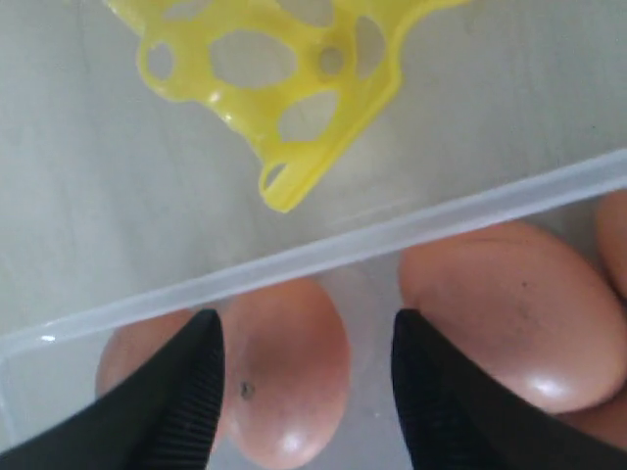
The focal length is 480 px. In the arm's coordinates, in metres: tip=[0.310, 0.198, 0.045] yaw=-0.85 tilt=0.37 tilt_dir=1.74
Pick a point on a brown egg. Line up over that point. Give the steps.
Brown egg: at (525, 307)
Going straight down, the gripper lands at: (325, 322)
Offset right in the image ≈ 0.049 m
Offset up in the image ≈ 0.014 m
Image right, in the arm's axes = (cos(yaw), sin(yaw)) = (cos(-0.85), sin(-0.85)) = (0.660, -0.751)
Image up, in the arm's axes = (-sin(yaw), cos(yaw)) = (0.751, 0.660)
Move = offset right × image right + offset up × image up = 0.049 × (0.660, -0.751) + 0.014 × (0.751, 0.660) = (0.043, -0.028) m
Target = tip + move = (0.310, 0.198) + (0.043, -0.028) = (0.353, 0.170) m
Distance to move = √(0.043² + (-0.028)²) = 0.051 m
Lined up already (within 0.02 m)? 0.051 ≥ 0.02, so no
